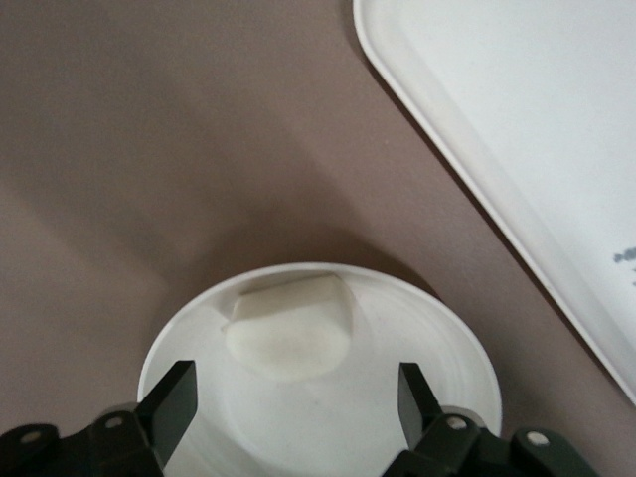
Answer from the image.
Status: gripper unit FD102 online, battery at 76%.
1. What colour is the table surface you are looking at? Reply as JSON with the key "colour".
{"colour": "brown"}
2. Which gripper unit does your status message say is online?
Unit FD102
3. How far would I have to move to get from pixel (494, 388) to the plate at (329, 427) in a straight line?
Around 0.101 metres.
4. Tell me which of the pale bun at (290, 329) and the plate at (329, 427) sits nearer to the lens.
The pale bun.
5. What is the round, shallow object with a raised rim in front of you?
It is a plate.
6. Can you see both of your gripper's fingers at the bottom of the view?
Yes, both of my gripper's fingers are visible at the bottom.
